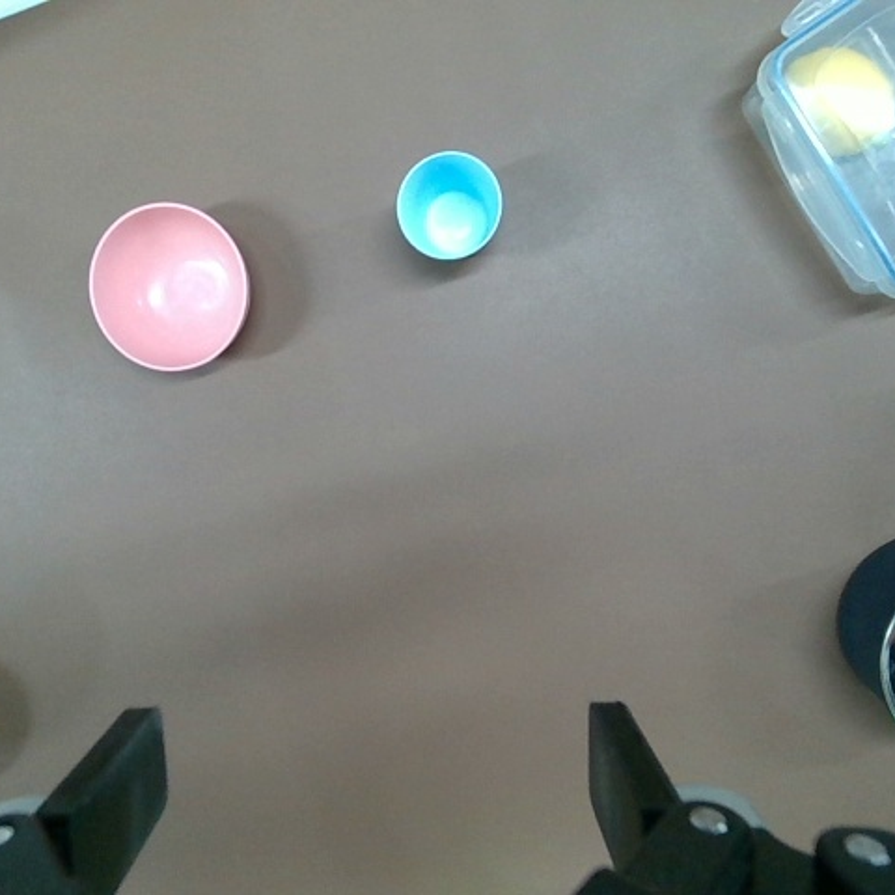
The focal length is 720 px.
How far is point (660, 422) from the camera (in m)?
0.612
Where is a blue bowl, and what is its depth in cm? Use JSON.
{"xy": [450, 196], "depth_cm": 59.7}
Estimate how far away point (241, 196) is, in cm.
62.3
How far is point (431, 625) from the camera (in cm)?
65.9
